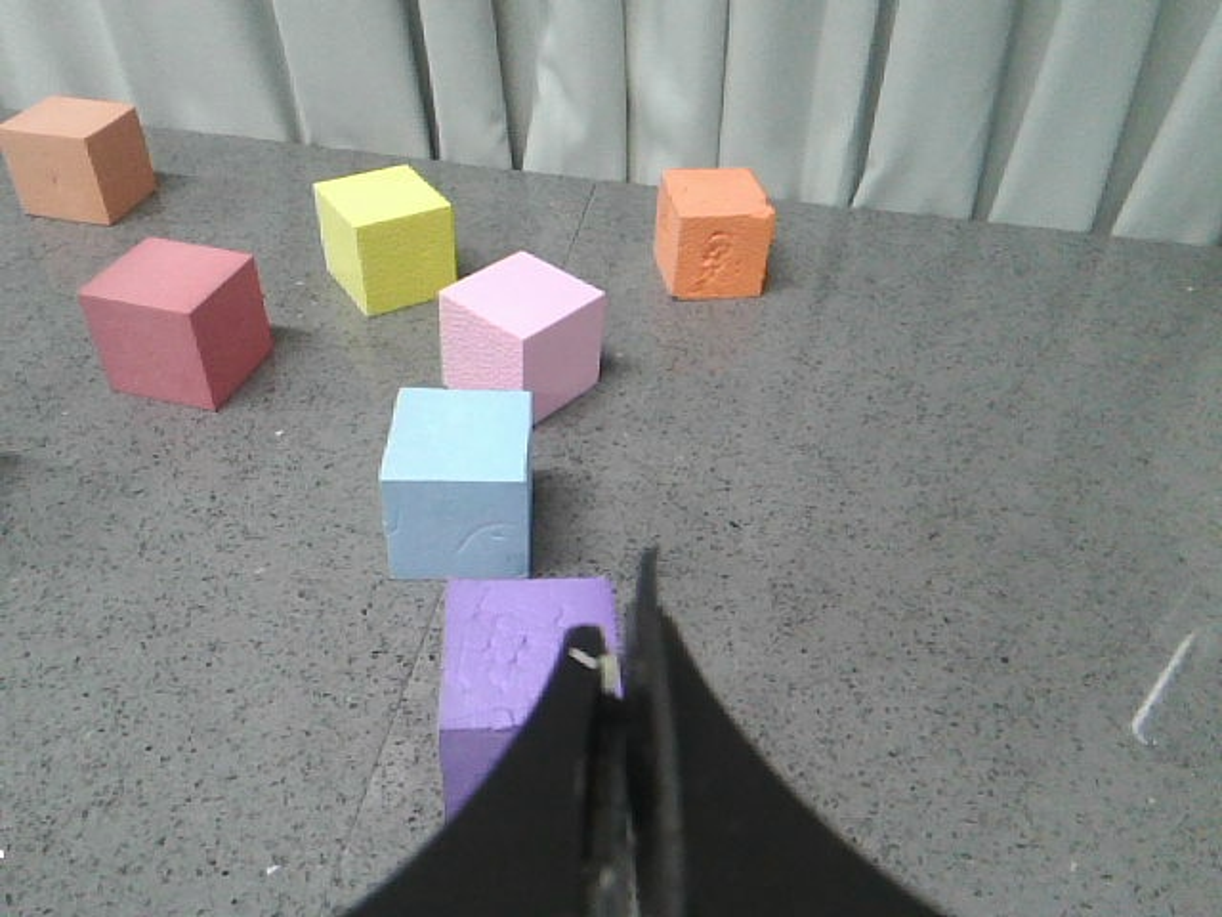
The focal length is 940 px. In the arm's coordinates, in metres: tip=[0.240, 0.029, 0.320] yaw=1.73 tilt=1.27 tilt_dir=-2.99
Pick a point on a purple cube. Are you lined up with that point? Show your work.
Purple cube: pixel (506, 625)
Spot straight below the gripper: below the picture
Error right in the picture ≈ -0.034 m
Error up in the picture ≈ 0.139 m
Picture right, in the arm's axes = (cos(yaw), sin(yaw)) = (cos(1.73), sin(1.73)) = (-0.159, 0.987)
Picture up, in the arm's axes = (-sin(yaw), cos(yaw)) = (-0.987, -0.159)
Move = error right × picture right + error up × picture up = -0.034 × (-0.159, 0.987) + 0.139 × (-0.987, -0.159) = (-0.132, -0.056) m
Goal = tip + move = (0.240, 0.029) + (-0.132, -0.056) = (0.108, -0.027) m
Distance to move = √((-0.132)² + (-0.056)²) = 0.143 m
Lined up (within 0.02 m)? 0.143 ≥ 0.02, so no
